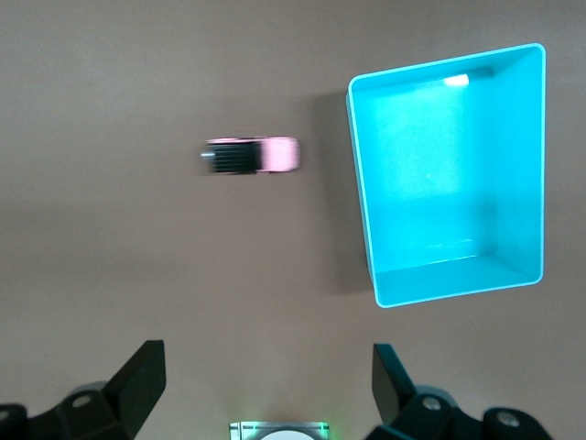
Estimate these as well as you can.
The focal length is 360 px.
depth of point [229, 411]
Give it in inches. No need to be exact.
27 inches.
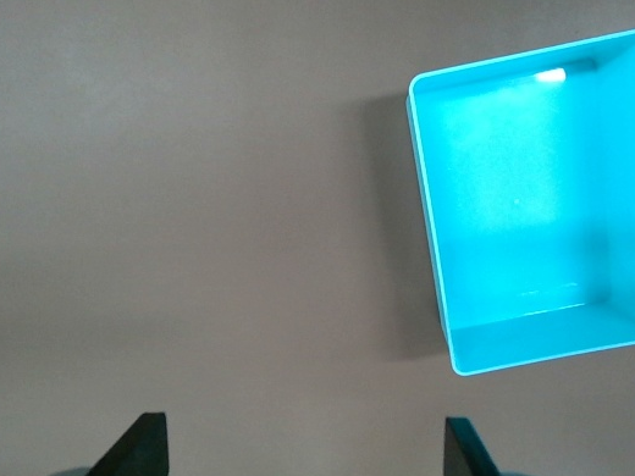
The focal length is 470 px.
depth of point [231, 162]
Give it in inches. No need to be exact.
23 inches.
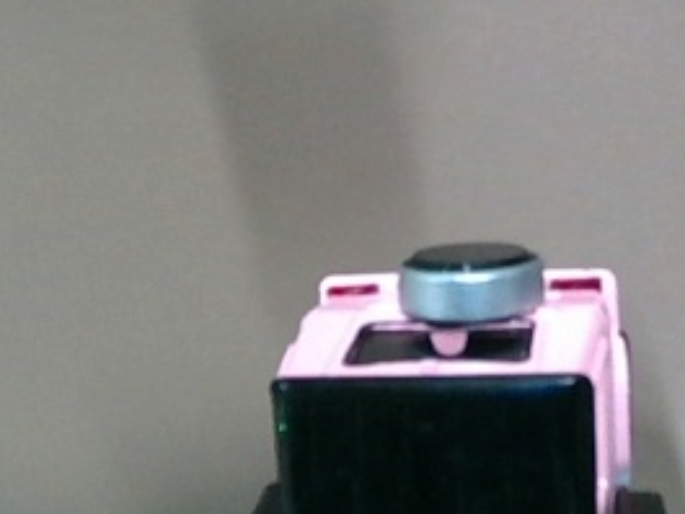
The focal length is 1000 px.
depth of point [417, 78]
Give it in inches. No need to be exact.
13 inches.
